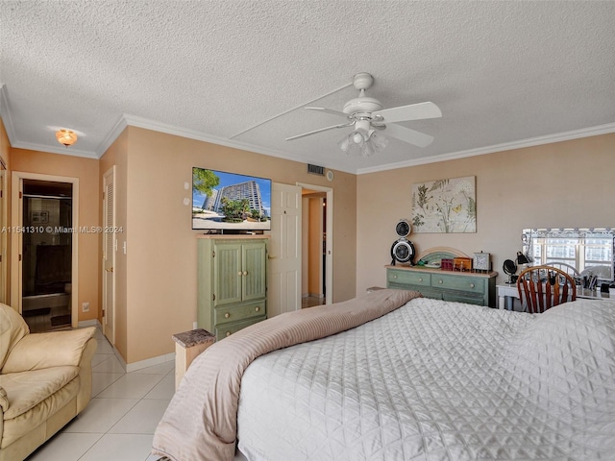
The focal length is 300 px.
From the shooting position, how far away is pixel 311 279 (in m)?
6.14

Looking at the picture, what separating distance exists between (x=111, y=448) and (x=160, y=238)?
1824 mm

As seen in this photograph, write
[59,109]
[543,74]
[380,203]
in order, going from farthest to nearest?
[380,203], [59,109], [543,74]

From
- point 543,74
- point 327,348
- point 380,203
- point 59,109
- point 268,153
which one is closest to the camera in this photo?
point 327,348

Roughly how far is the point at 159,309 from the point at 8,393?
142 centimetres

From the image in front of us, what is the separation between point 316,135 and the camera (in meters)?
3.56

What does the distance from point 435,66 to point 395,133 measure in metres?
0.49

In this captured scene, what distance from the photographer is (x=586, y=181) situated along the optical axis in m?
3.31

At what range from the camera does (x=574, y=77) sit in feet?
7.16

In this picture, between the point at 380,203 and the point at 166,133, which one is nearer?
the point at 166,133

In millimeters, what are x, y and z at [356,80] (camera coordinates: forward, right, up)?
(2154, 343, 1064)

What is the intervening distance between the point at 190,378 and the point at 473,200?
157 inches

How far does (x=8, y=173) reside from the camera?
349 cm

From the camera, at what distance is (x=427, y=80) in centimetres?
223

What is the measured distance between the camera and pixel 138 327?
2.99m

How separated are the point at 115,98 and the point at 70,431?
8.22ft

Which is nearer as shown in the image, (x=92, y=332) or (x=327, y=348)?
(x=327, y=348)

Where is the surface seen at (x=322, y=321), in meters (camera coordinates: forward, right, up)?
(1.86, 0.09, -0.56)

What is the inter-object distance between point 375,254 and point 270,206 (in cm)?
208

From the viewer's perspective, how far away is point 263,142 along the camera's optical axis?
3793mm

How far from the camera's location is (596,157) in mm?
3256

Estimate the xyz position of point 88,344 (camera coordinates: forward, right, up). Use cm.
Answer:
(222, -159, -83)

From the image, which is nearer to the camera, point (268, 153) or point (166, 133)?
point (166, 133)
